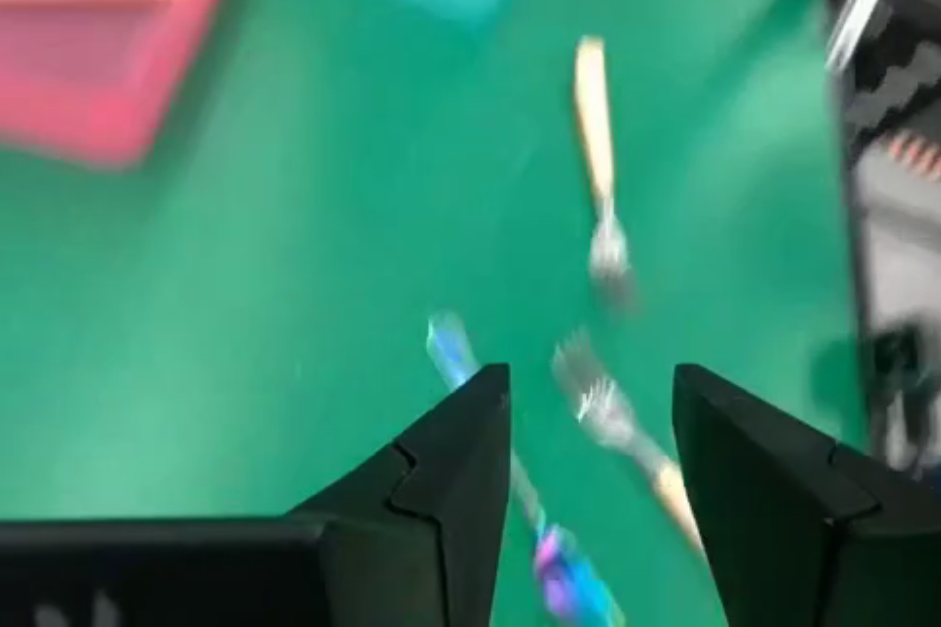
Measured along the approach axis, the fingertips are short of the handle near column 591, row 53 by 401 mm.
To aim directly at the handle near column 591, row 53, the end effector must shift, in its own camera frame, up.
